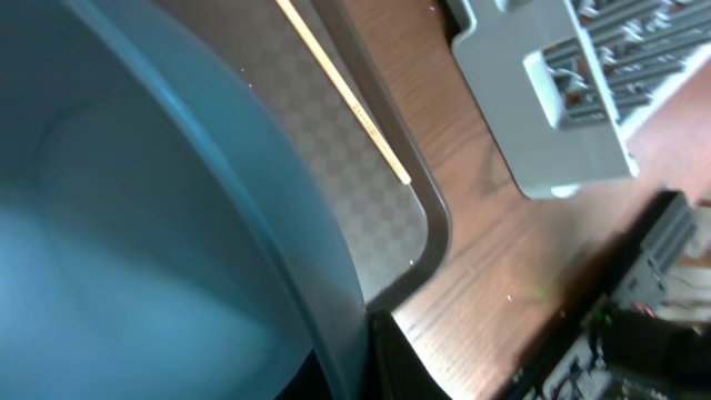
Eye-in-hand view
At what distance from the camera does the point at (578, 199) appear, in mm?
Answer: 377 mm
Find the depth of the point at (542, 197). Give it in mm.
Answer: 332 mm
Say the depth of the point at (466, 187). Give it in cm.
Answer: 31.8 cm
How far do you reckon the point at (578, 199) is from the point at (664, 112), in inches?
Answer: 7.4 in
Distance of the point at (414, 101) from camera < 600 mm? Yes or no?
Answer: yes
